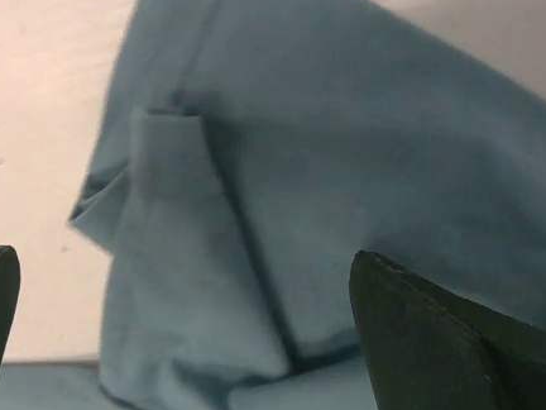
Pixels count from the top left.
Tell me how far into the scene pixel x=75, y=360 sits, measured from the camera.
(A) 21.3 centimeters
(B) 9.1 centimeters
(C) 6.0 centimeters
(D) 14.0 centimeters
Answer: (A) 21.3 centimeters
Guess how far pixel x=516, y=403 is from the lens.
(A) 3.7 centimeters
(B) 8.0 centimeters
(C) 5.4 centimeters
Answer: (B) 8.0 centimeters
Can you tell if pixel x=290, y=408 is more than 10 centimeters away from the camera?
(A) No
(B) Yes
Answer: (B) Yes
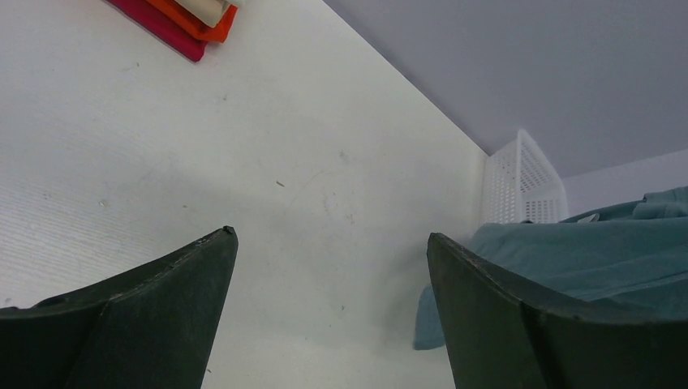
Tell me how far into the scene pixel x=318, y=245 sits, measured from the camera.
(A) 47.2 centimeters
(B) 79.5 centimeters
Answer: (A) 47.2 centimeters
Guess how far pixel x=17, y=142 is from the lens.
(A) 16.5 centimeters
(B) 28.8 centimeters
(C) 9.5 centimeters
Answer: (B) 28.8 centimeters
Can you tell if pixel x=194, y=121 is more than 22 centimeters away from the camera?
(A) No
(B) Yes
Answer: (B) Yes
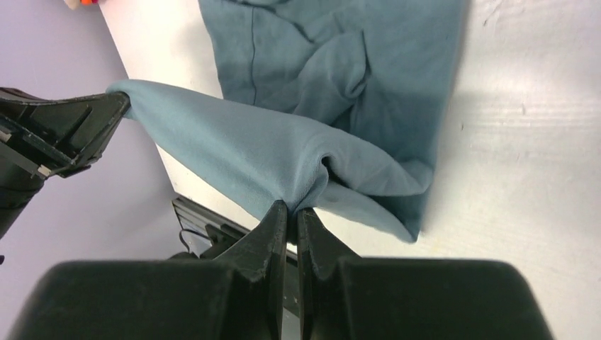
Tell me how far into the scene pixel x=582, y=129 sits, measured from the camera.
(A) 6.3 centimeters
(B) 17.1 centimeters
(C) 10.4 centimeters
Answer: (B) 17.1 centimeters
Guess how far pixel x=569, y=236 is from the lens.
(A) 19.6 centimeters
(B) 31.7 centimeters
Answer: (A) 19.6 centimeters
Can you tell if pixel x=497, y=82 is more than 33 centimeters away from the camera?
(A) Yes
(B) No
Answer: (B) No
